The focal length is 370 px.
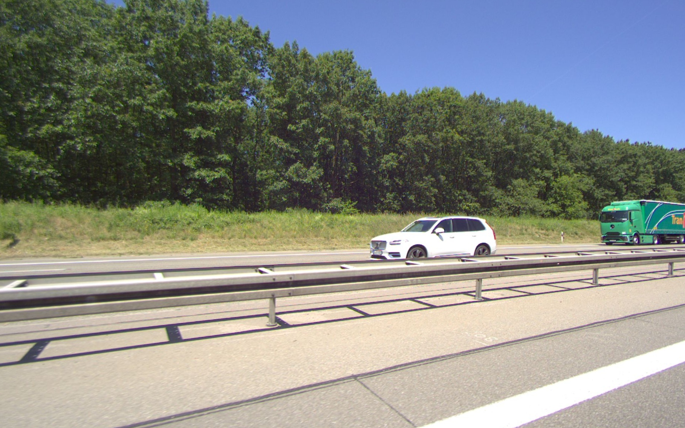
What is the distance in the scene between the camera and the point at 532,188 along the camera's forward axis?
54092mm

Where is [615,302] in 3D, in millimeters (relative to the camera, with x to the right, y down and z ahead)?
(4896, 1523, 6559)

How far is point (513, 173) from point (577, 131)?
91.3ft

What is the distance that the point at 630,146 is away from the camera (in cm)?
7218

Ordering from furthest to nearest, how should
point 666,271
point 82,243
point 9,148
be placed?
point 9,148 > point 82,243 > point 666,271

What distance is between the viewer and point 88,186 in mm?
33631

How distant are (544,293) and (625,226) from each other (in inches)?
1357

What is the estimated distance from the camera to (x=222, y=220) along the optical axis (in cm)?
2594

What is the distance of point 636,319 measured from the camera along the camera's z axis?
546 centimetres

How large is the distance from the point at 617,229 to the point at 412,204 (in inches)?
884

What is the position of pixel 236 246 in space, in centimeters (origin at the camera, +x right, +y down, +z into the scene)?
(-655, 192, 2307)

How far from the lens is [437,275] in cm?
596

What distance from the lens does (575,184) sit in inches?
2457

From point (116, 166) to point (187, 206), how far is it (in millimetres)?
13996

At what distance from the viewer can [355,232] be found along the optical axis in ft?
96.5

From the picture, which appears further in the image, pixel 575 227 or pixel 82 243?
pixel 575 227

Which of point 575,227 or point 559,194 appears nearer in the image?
point 575,227

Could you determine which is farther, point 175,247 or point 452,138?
point 452,138

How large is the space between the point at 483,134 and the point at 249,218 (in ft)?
136

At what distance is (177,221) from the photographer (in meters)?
24.5

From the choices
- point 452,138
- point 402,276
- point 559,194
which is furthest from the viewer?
point 559,194

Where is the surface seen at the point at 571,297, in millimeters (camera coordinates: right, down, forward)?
(4292, 1512, 6878)

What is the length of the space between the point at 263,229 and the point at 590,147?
229ft
